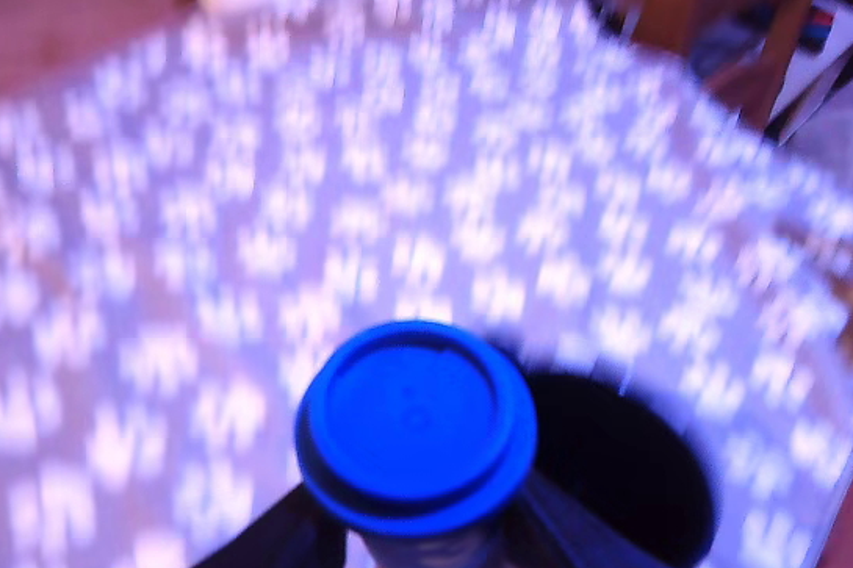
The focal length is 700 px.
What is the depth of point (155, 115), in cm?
45.6
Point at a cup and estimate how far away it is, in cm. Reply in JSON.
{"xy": [415, 421], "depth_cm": 9.9}
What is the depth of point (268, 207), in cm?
41.5
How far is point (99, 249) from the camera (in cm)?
37.3
